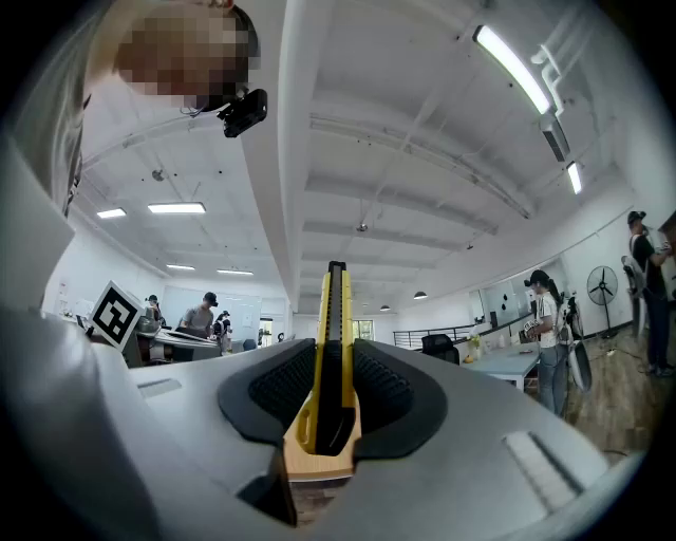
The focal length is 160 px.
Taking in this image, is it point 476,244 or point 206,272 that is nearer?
point 476,244

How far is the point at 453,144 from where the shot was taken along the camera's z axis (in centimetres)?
163.6

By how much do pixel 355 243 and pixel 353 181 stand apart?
2273 mm

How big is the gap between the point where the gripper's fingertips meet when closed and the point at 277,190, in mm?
1194

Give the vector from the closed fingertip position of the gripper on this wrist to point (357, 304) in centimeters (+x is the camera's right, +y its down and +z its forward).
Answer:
(95.4, 192.3, 750.1)

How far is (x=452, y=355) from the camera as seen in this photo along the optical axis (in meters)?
1.207

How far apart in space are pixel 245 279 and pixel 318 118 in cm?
583.1

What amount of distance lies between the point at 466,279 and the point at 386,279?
3.283m

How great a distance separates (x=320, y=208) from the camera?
3456 mm

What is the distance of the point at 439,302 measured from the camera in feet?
19.439

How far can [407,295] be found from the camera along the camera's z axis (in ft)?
23.006

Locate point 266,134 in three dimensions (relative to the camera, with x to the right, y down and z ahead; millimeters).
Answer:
(-388, -705, 683)

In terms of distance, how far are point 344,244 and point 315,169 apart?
2.645 m

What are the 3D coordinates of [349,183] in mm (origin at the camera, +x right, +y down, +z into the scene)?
(201, -1482, 2732)

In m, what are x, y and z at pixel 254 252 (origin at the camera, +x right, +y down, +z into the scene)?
(-2.878, -0.423, 5.089)

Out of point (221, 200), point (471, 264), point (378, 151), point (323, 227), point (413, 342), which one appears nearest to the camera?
point (378, 151)

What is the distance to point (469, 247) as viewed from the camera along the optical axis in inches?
132.55

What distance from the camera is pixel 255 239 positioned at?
14.402 ft

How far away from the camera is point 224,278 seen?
5.430 metres

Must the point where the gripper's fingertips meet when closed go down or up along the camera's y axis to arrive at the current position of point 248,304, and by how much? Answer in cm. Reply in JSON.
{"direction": "down", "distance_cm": 145.2}

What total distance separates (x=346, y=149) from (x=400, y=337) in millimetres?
7365

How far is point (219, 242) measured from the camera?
4.391m

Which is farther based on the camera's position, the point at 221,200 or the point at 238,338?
the point at 238,338

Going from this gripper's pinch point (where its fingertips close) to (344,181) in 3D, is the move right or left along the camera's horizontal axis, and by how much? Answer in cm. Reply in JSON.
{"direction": "right", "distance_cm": 12.9}

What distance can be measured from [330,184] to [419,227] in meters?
2.832

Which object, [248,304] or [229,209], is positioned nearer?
[229,209]

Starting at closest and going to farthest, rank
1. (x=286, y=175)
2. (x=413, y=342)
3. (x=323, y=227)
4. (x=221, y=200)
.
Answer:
(x=286, y=175) → (x=221, y=200) → (x=323, y=227) → (x=413, y=342)
